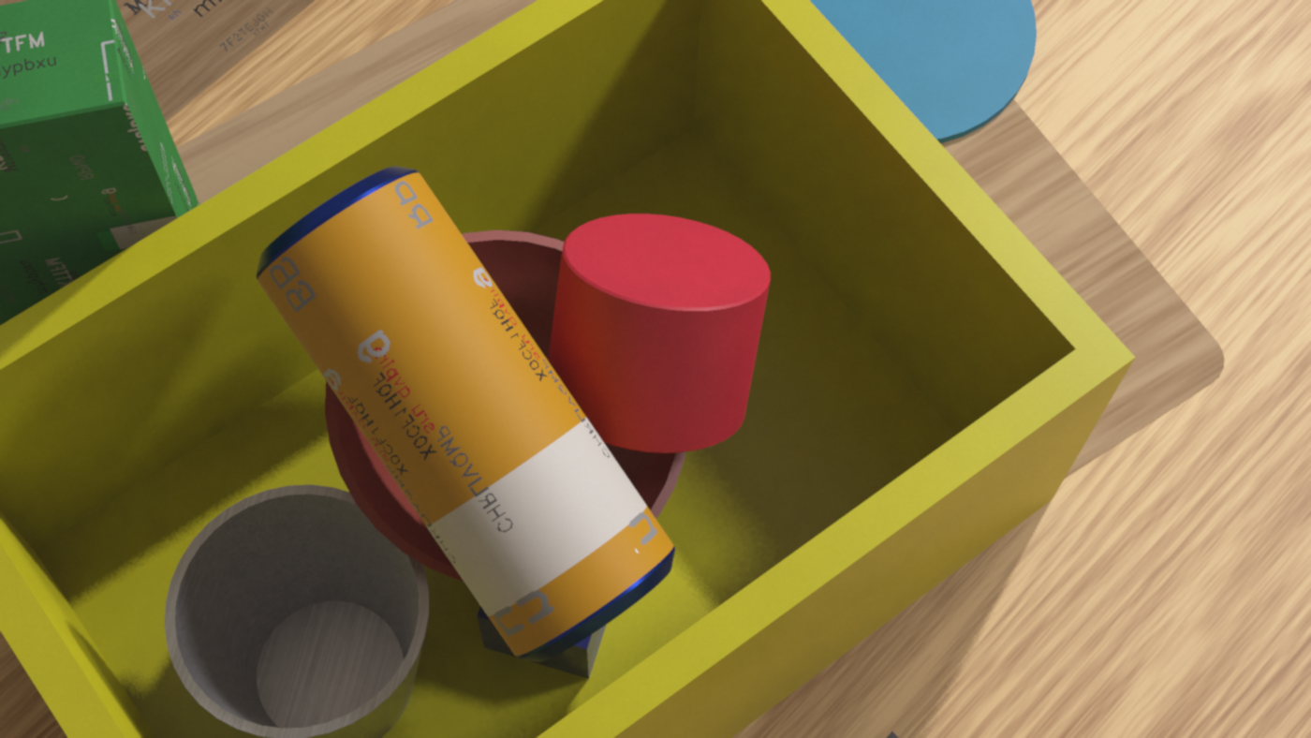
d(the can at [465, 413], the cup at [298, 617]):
16.2 centimeters
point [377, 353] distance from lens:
51.8 centimeters
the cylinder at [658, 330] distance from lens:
53.6 centimeters
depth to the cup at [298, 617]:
64.8 centimeters
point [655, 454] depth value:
60.5 centimeters
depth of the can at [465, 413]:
51.7 centimeters
